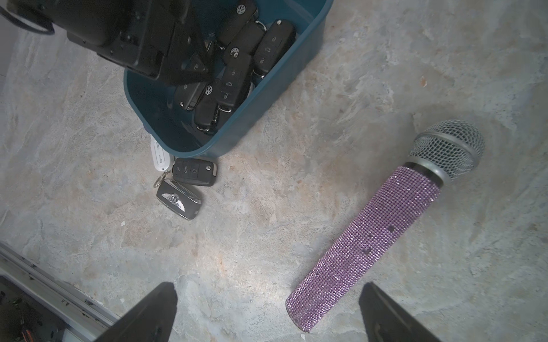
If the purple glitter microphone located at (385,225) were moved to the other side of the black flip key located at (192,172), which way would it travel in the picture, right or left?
left
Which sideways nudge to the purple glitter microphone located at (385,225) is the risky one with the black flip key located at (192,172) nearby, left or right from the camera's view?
left
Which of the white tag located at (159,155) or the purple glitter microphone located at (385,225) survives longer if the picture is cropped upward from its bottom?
the white tag
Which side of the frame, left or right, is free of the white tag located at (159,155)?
right
